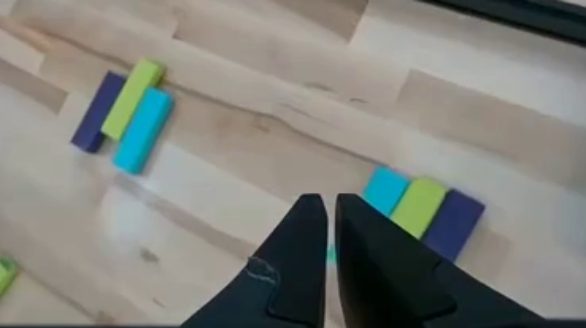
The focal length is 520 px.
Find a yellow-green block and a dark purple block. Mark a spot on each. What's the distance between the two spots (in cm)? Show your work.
Yellow-green block: at (145, 73), depth ≈ 46.2 cm
Dark purple block: at (89, 137), depth ≈ 46.7 cm
Offset in the image plane ≈ 7.7 cm
Depth offset = 46.7 − 46.2 = 0.5 cm
Straight-line distance = √(offset in the image plane² + depth offset²) = √(7.7² + 0.5²) = 7.7 cm
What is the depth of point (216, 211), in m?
0.421
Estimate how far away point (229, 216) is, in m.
0.415
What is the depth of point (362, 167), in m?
0.386
